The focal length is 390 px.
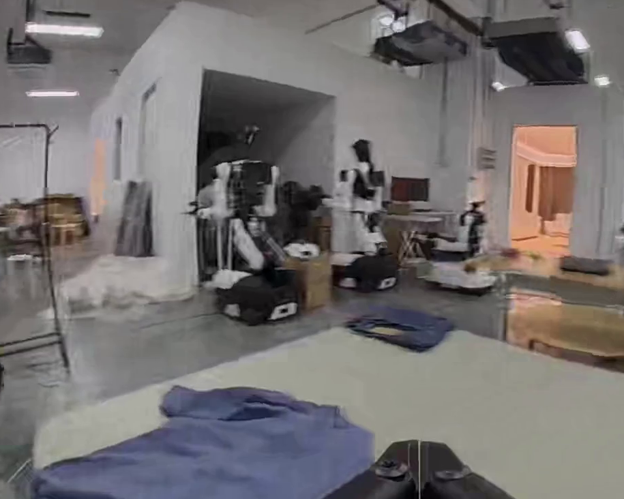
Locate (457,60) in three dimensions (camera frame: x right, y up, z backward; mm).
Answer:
(2225, 3187, -5615)

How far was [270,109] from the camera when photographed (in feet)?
18.451

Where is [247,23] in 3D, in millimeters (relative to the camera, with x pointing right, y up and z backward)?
(-894, 2627, -4132)

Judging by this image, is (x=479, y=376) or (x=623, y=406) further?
(x=479, y=376)

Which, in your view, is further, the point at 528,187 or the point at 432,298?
the point at 528,187

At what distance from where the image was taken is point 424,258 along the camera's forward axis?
4.399m

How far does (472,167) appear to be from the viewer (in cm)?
568.1

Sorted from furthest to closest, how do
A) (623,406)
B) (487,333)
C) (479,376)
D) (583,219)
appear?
(583,219) > (487,333) > (479,376) > (623,406)

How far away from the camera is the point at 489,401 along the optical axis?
0.690 metres

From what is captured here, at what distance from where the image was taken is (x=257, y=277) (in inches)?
117.05

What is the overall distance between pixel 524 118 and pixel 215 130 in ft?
16.783

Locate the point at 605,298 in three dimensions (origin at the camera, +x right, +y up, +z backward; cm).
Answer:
(105.8, -17.1, -112.0)

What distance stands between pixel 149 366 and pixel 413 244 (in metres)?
3.366

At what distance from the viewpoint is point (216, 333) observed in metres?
2.774

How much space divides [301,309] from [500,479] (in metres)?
2.742

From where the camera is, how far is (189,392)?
718mm

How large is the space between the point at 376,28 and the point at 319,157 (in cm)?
251.7

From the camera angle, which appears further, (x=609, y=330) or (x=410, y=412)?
(x=609, y=330)

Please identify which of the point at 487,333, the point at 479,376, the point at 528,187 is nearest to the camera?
the point at 479,376

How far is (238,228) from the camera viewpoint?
10.086 ft

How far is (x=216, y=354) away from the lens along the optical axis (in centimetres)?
241.8

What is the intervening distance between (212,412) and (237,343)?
1.977 m

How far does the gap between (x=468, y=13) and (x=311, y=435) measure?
16.252 ft
